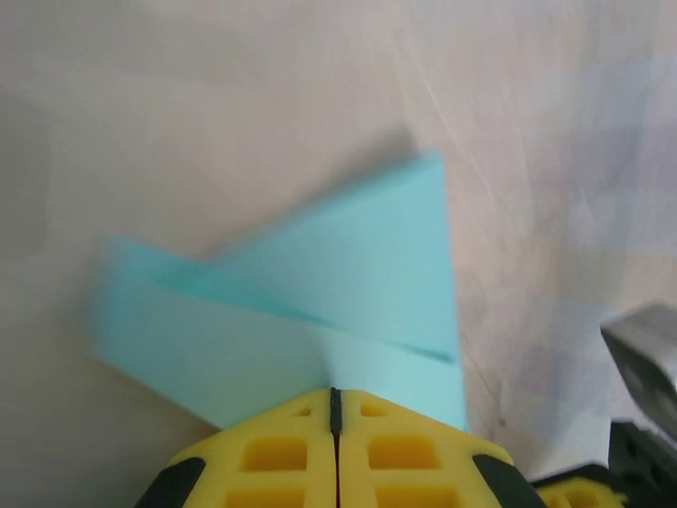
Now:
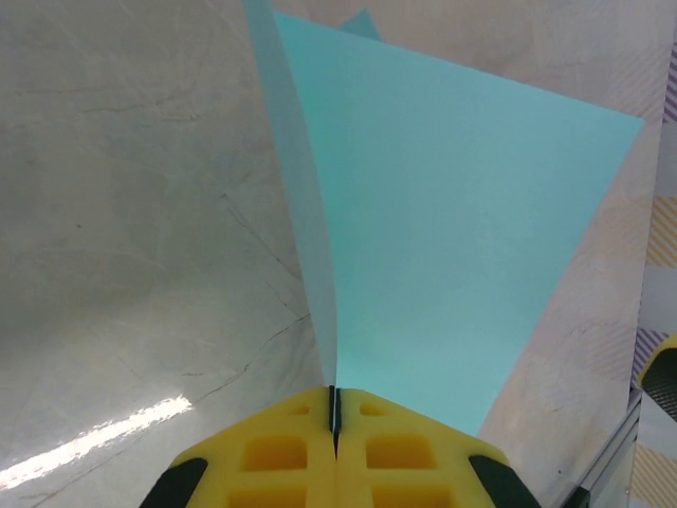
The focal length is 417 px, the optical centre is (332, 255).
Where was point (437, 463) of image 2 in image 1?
on the gripper
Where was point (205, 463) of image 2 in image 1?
on the gripper
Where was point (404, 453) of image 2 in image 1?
on the gripper
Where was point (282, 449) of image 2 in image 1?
on the gripper
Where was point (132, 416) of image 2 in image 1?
out of view
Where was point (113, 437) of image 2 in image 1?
out of view
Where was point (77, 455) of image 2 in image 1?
out of view
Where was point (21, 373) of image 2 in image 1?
out of view
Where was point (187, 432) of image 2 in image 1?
out of view
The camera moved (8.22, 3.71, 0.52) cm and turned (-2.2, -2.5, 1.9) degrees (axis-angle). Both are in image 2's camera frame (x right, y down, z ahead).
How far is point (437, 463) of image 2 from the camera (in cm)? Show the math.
Same point in image 1: it moves with the camera, so can't triangulate
Estimated depth ≈ 6.3 cm
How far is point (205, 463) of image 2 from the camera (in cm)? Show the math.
Same point in image 1: it moves with the camera, so can't triangulate
Estimated depth ≈ 6.2 cm
